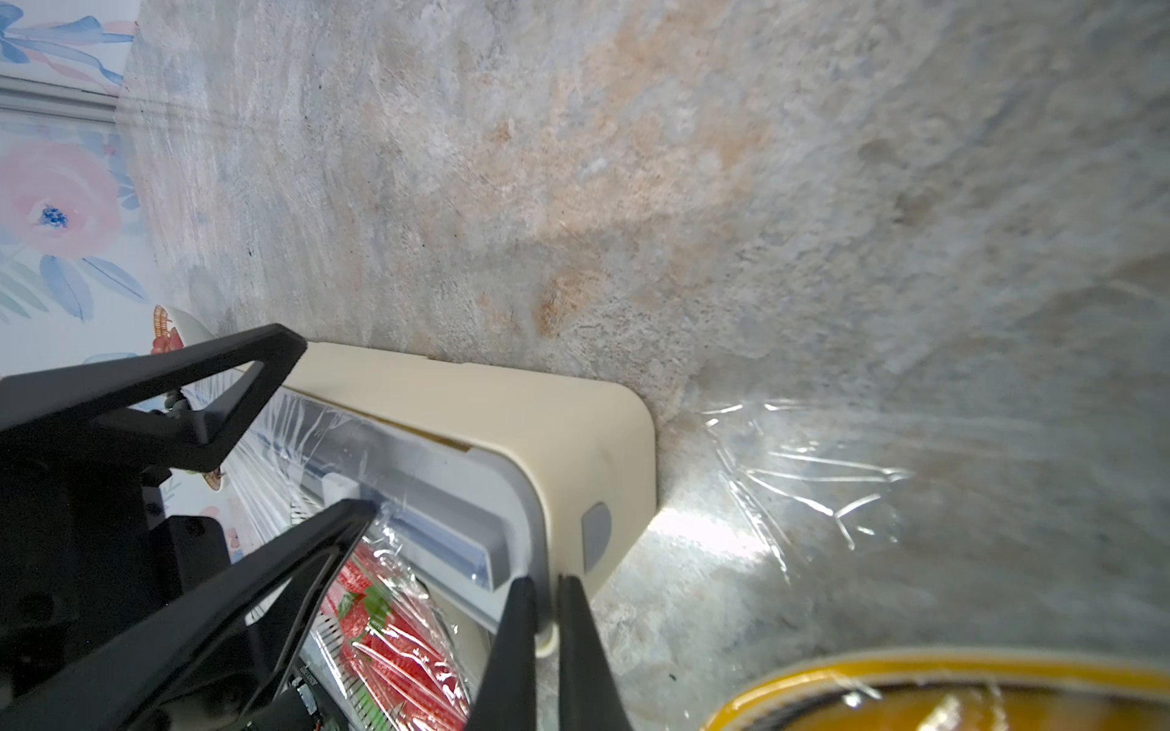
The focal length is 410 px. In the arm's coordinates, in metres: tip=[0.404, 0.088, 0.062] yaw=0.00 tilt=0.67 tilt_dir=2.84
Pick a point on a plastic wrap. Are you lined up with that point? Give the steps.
Plastic wrap: at (404, 702)
Spot straight below the gripper: (611, 545)
Offset right in the image ≈ -0.133 m
Offset up in the image ≈ -0.168 m
Image right, in the arm's axes = (cos(yaw), sin(yaw)) = (cos(0.00), sin(0.00)) = (1.000, 0.000)
Image up, in the arm's axes = (-sin(yaw), cos(yaw)) = (0.000, 1.000)
Move = offset right × image right + offset up × image up = -0.133 × (1.000, 0.000) + (-0.168) × (0.000, 1.000) = (-0.133, -0.168) m
New position = tip + move = (0.404, 0.088) + (-0.133, -0.168) = (0.271, -0.080) m
Distance to move = √((-0.133)² + (-0.168)²) = 0.214 m
Lined up (within 0.02 m)? 0.214 ≥ 0.02, so no
